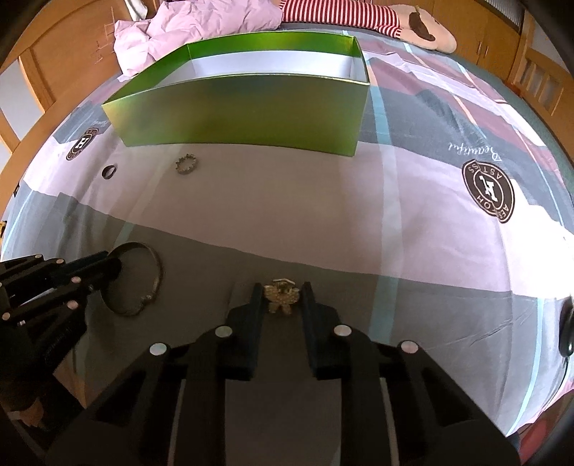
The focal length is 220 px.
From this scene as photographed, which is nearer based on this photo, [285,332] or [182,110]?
[285,332]

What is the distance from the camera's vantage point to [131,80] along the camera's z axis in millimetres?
178

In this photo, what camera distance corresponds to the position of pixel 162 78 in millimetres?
231

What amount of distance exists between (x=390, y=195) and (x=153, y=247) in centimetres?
18.8

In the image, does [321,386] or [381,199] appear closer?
[321,386]

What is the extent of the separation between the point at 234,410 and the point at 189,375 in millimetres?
72

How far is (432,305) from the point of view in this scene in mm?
117

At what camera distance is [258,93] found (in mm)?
140

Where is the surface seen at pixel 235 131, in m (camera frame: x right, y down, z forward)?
(-0.043, -0.091, 0.179)

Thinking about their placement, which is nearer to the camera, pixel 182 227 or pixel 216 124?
pixel 182 227

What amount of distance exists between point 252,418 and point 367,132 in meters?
0.254

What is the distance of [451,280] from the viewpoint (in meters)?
0.123

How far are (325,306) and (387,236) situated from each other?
7.7cm

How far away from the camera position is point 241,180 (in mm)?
171

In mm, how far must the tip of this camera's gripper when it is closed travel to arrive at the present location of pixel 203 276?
54

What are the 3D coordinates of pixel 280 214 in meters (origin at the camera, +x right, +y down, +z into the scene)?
(-0.002, -0.013, 0.154)

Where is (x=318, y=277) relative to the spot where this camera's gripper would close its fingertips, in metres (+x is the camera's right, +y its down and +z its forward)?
(0.021, -0.010, 0.003)

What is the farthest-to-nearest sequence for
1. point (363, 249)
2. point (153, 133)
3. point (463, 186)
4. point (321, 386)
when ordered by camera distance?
point (153, 133) → point (463, 186) → point (363, 249) → point (321, 386)

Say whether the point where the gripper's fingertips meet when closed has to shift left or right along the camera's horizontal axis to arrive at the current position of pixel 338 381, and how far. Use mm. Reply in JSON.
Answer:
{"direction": "right", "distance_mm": 30}

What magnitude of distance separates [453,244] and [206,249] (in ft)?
0.614

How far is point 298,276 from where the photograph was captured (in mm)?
133

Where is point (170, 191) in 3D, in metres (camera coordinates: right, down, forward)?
(-0.098, -0.036, 0.171)

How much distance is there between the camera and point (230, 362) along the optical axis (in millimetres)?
64

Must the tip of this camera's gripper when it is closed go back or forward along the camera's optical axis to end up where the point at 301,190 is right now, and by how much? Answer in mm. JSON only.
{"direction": "forward", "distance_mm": 34}

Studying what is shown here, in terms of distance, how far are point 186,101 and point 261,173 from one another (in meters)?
0.096

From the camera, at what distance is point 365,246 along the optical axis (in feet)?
0.459

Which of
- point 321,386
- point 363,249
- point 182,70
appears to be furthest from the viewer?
point 182,70
